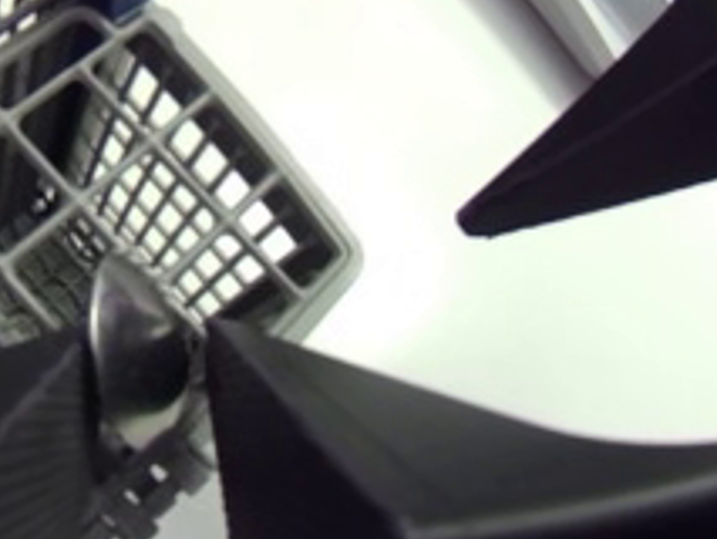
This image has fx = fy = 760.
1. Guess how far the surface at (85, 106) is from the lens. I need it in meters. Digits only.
0.133
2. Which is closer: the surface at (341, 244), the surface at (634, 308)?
surface at (341, 244)
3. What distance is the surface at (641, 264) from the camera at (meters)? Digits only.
0.356
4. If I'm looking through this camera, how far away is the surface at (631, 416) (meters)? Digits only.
0.325
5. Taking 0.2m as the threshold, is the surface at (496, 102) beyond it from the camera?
yep
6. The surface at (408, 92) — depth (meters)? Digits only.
0.319
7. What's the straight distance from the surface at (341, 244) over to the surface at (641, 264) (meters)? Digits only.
0.260
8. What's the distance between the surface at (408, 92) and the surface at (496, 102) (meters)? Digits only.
0.048
